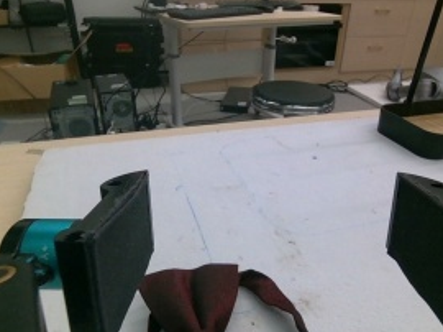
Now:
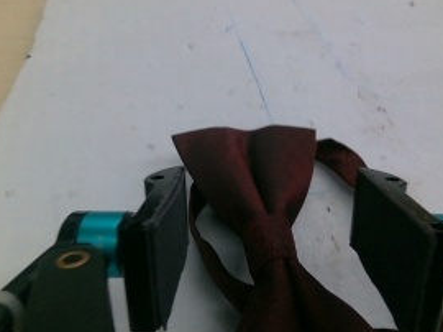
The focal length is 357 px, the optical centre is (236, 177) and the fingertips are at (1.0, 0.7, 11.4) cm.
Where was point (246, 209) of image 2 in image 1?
[187, 328]
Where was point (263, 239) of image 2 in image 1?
out of view
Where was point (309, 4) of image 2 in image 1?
[239, 163]
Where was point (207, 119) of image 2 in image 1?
[162, 262]
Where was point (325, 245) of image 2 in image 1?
out of view
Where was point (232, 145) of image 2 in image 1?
[178, 282]
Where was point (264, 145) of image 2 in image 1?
[201, 279]
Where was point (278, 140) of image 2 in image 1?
[210, 275]
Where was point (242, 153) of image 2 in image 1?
[185, 287]
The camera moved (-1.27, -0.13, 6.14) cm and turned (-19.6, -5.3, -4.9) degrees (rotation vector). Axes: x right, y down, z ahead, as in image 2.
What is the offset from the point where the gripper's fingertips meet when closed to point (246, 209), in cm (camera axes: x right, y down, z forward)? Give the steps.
Match in image 1: (187, 328)
Lens distortion: small
Corrected for the turn = (187, 328) rotated by (19.6, 5.3, 4.9) degrees = (216, 194)
Parallax in x = 216 - 246 = -30 px
Pixels from centre = 216 - 236 = -20 px
Depth = (focal length · move right - pixels from centre · move ahead) / parallax = (357 · (-1.27) - (-20) · 6.14) / (-30) = (-453.39 - (-122.8)) / (-30) = -330.59 / (-30) = 11.0 cm
Right of the camera = (x - centre x) · depth / focal length = (246 - 236) · 11.0 / 357 = 0.3 cm
Down from the camera = (y - centre y) · depth / focal length = (209 - 177) · 11.0 / 357 = 1.0 cm
Offset = (right, down, depth) - fingertips = (0.3, 1.0, 11.0) - (1.0, 0.7, 11.4) = (-0.7, 0.3, -0.4) cm
Between the fingers? yes
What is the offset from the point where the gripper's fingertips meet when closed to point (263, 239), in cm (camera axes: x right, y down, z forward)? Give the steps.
Match in image 1: out of view, so can't triangulate
Depth ≈ 9.5 cm
Right of the camera = (x - centre x) · depth / focal length = (263 - 236) · 9.5 / 357 = 0.7 cm
Down from the camera = (y - centre y) · depth / focal length = (239 - 177) · 9.5 / 357 = 1.6 cm
Offset = (right, down, depth) - fingertips = (0.7, 1.6, 9.5) - (1.0, 0.7, 11.4) = (-0.3, 0.9, -1.9) cm
Between the fingers? yes
